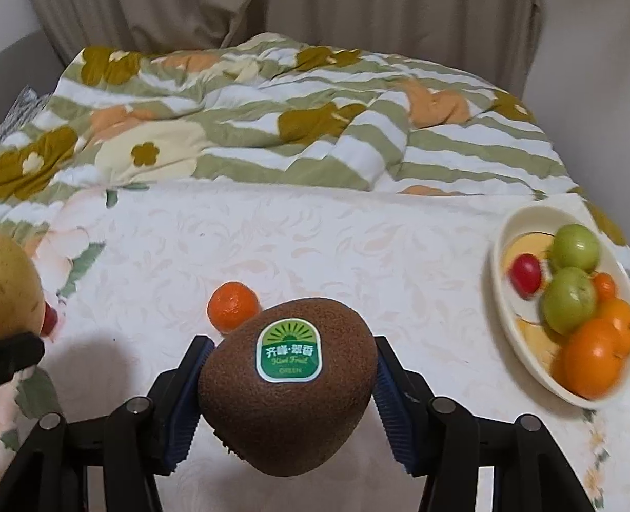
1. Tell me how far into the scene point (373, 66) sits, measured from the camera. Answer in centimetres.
Somewhere near 87.2 cm.
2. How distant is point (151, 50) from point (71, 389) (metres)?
roughly 1.373 m
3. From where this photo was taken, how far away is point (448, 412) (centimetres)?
Depth: 7.0 cm.
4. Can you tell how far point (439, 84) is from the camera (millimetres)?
847 mm or so.
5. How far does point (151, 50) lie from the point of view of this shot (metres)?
Close to 0.992 m.
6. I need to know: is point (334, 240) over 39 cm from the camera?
No
